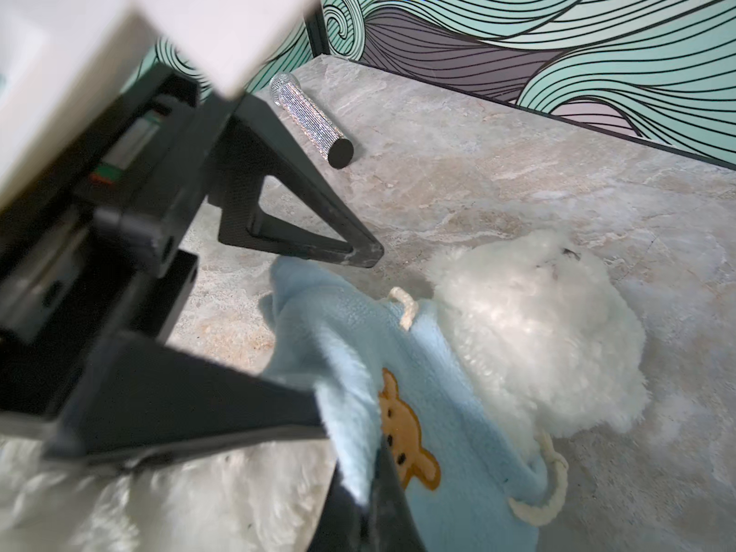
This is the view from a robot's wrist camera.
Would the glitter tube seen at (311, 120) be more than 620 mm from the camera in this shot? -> no
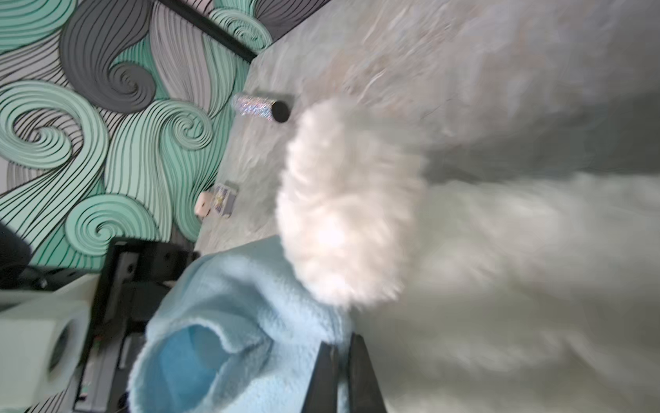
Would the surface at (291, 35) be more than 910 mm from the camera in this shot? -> no
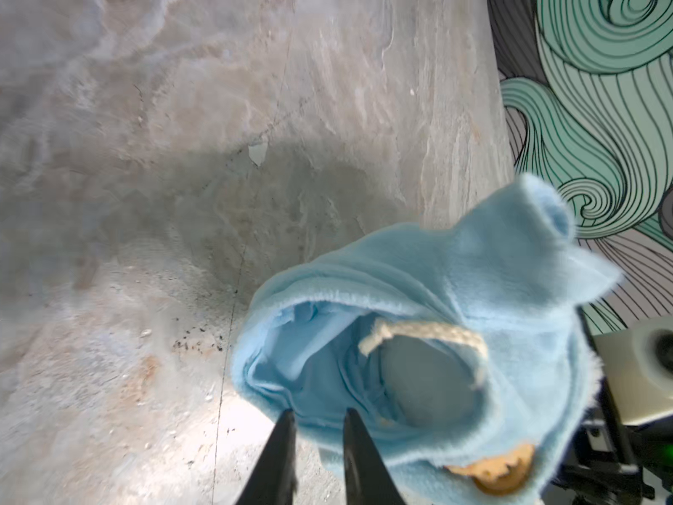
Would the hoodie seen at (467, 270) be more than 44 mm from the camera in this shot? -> yes
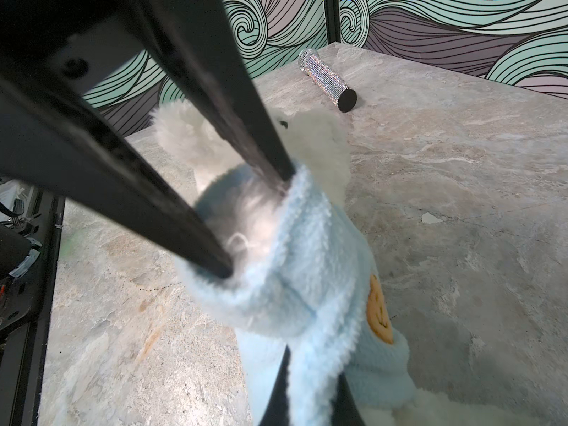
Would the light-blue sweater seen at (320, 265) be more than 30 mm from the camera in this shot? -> yes
